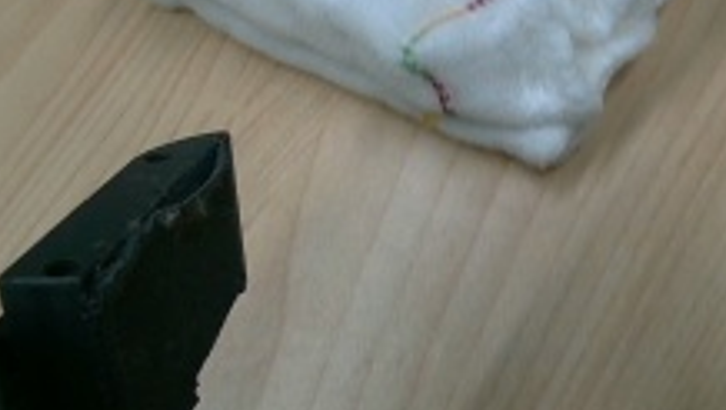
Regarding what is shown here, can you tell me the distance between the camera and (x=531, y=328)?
137mm

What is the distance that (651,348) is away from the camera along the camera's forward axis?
0.128m

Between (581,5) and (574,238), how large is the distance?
0.046 m

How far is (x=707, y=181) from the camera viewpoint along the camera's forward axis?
0.135m

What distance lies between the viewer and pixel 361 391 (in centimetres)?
14.4

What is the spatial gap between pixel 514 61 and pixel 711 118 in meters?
0.043

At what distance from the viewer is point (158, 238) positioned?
0.081 m

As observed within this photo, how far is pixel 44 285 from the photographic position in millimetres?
70

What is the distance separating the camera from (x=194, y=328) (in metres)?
0.088

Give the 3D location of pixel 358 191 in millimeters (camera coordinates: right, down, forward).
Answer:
(-1, -3, 162)

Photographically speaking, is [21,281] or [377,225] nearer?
[21,281]

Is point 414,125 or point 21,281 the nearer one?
point 21,281

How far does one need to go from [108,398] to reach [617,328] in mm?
93

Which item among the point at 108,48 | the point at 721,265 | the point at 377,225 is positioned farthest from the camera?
the point at 108,48

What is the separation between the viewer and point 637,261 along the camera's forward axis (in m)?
0.134

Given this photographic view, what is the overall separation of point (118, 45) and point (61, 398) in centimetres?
15.0

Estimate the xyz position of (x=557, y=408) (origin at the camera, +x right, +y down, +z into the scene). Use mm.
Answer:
(36, 37, 130)

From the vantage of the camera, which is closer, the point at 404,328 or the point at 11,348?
the point at 11,348

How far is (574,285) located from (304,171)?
67mm

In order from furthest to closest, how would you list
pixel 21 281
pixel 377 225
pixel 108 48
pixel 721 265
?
pixel 108 48, pixel 377 225, pixel 721 265, pixel 21 281

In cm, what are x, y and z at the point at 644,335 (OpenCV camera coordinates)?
(5.2, 2.4, 12.9)

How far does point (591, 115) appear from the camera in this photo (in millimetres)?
141
